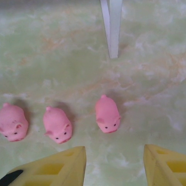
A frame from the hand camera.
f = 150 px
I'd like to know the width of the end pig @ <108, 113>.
Best guess: 3.0 cm.
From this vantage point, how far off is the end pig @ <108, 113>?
About 18.9 cm.
